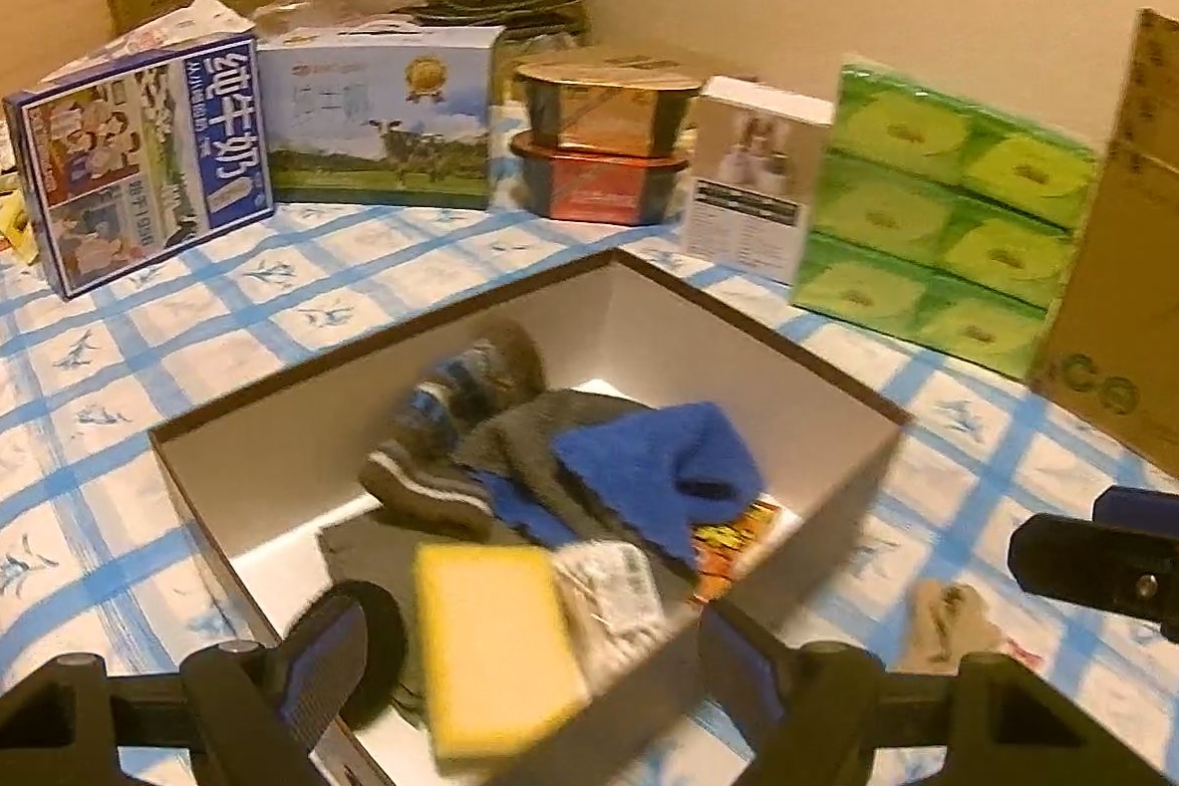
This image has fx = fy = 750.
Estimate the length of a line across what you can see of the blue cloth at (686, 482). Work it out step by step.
True size ≈ 9.7 cm
Edges: (622, 418), (727, 522)
Size in pixels = √((727 - 622)² + (522 - 418)²) = 148 px
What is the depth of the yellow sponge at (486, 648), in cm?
36.2
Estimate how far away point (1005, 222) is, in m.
0.57
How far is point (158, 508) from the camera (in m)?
0.46
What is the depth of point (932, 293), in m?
0.64
